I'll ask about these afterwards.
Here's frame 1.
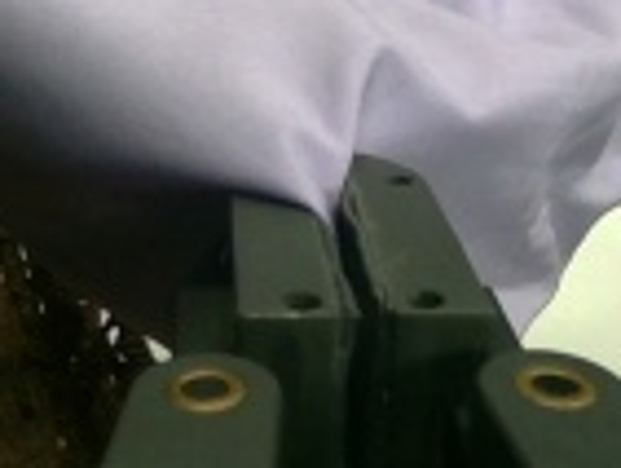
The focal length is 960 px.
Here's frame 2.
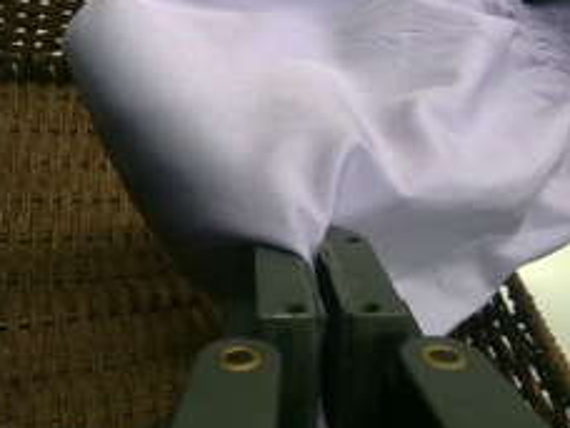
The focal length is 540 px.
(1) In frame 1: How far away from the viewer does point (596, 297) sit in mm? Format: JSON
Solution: {"estimate_mm": 566}
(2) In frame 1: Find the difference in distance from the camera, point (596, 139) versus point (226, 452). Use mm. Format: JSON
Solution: {"estimate_mm": 108}
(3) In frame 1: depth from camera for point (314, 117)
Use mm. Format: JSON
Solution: {"estimate_mm": 116}
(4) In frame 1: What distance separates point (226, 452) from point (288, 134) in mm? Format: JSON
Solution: {"estimate_mm": 50}
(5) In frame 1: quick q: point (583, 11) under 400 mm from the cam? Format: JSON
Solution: {"estimate": true}
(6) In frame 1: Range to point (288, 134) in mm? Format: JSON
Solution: {"estimate_mm": 109}
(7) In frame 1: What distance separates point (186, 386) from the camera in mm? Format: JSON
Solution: {"estimate_mm": 74}
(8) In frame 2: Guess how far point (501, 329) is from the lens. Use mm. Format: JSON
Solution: {"estimate_mm": 272}
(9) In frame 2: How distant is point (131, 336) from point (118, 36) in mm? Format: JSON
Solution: {"estimate_mm": 171}
